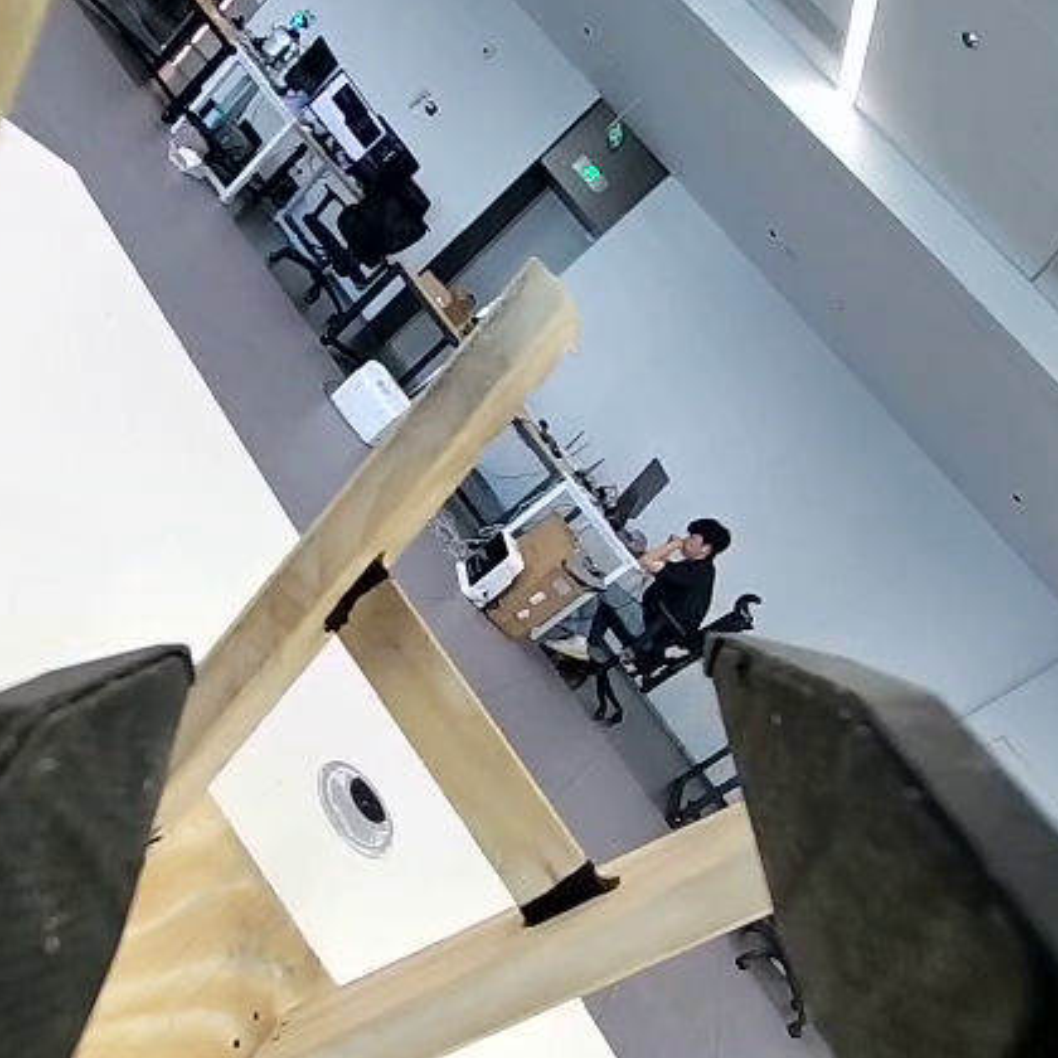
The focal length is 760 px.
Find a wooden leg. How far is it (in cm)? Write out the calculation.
Location: (419, 464)
Edge pixels: (323, 516), (377, 561)
Span in the image = √((377 − 323)² + (561 − 516)²) = 70 px
Physical span ≈ 1.9 cm
Depth = focal length × physical span / span in the image = 760 × 1.9 / 70 = 20.6 cm
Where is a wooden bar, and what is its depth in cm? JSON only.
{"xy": [693, 885], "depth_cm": 18.7}
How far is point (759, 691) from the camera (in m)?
0.086
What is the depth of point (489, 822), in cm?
22.2
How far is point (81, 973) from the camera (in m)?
0.072
